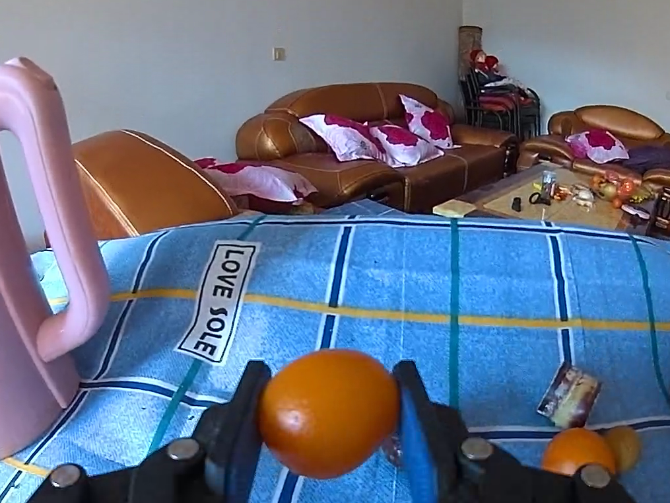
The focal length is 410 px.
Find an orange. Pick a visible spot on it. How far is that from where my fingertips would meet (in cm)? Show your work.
Where the fingertips would meet: at (329, 376), depth ≈ 13.1 cm
Orange: at (325, 413), depth ≈ 9.0 cm
Forward = object depth - fingertip depth = 9.0 - 13.1 = -4.1 cm
Right of the fingertips ≈ -0.1 cm
Down from the fingertips ≈ -0.2 cm
Distance = sqrt(forward^2 + right^2 + down^2) = sqrt((-4.1)^2 + (-0.1)^2 + (-0.2)^2) = 4.1 cm
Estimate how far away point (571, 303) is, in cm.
24.1
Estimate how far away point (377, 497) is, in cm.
16.6
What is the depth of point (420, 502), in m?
0.07
